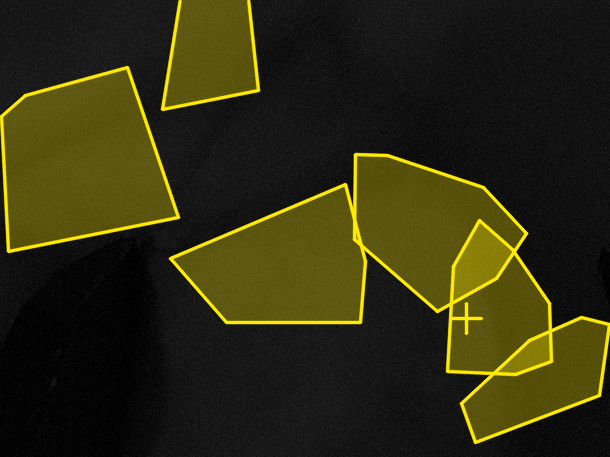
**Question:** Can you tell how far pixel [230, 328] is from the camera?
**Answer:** 10.5 cm

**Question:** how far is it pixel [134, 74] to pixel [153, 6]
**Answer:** 0.9 cm

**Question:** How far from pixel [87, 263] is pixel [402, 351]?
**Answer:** 4.1 cm

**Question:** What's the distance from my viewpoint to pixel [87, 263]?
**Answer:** 9.3 cm

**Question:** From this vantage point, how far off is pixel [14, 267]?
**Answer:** 9.6 cm

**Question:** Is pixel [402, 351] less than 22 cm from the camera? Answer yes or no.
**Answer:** yes

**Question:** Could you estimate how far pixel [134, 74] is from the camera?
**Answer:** 9.7 cm

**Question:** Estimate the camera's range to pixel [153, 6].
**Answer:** 9.5 cm

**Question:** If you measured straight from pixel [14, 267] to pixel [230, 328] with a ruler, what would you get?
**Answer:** 2.8 cm

